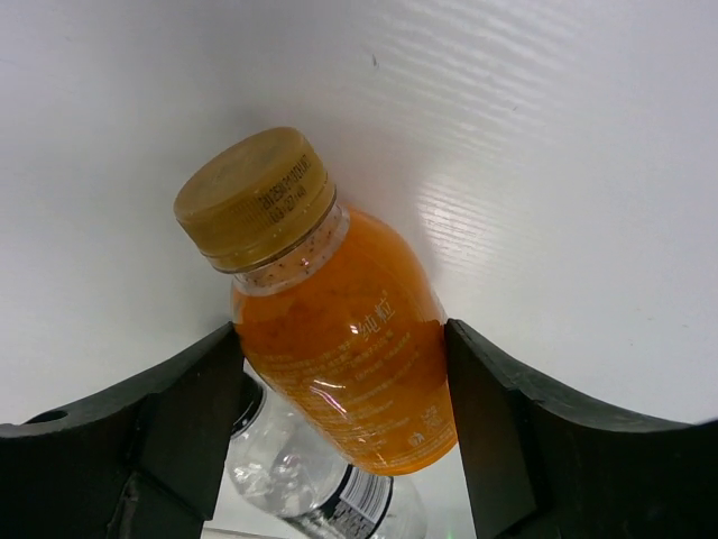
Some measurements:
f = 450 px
(1) Can the hand, opened 3 inches, get around the gold cap? Answer yes or no.
Solution: Yes.
(2) From where this photo was taken, how far away is the gold cap (inches)?
Solution: About 4.3 inches.
